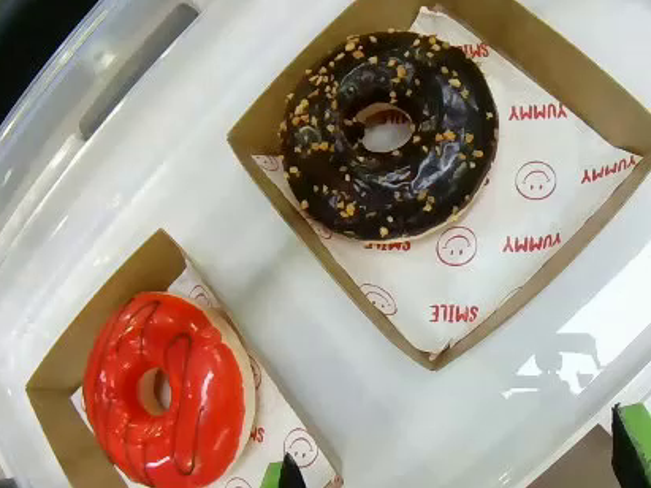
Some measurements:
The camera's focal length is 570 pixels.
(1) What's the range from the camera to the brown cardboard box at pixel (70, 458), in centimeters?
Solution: 26.7
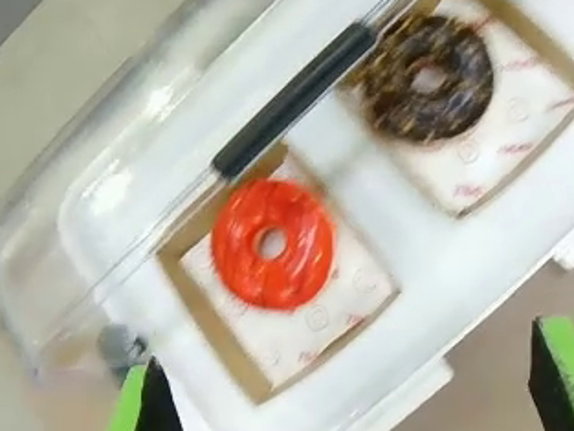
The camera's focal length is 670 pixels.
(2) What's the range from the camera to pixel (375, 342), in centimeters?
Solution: 44.5
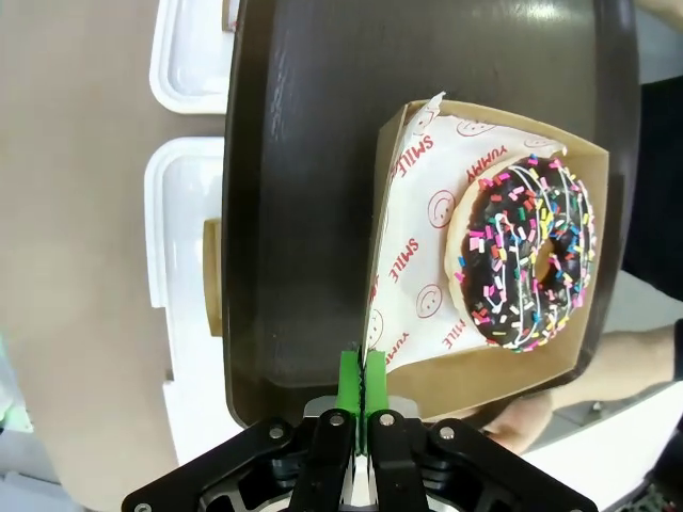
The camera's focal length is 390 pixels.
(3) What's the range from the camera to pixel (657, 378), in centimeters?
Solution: 34.0
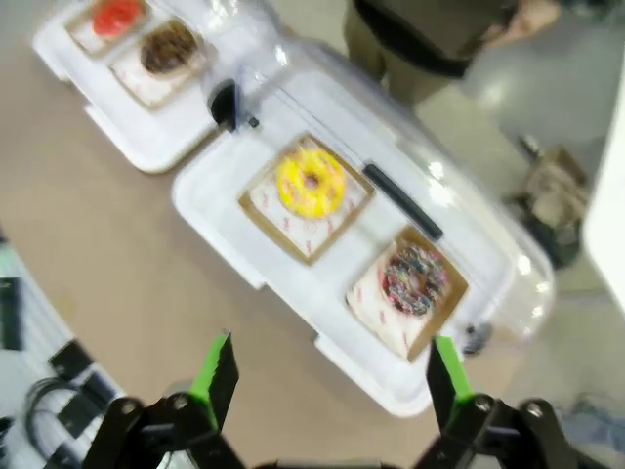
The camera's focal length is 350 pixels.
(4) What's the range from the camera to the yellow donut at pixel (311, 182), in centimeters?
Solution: 46.7
